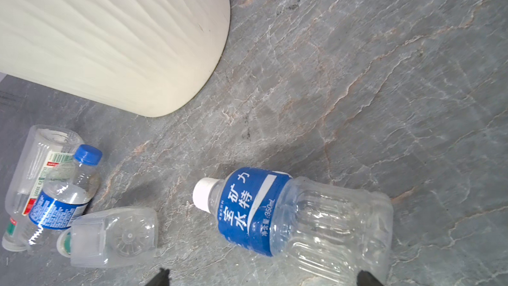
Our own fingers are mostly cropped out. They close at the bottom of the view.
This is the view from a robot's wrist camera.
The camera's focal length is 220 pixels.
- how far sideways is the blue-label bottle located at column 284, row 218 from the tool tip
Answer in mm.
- right: 18 mm
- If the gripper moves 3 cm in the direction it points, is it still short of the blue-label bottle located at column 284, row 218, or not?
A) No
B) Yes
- B)
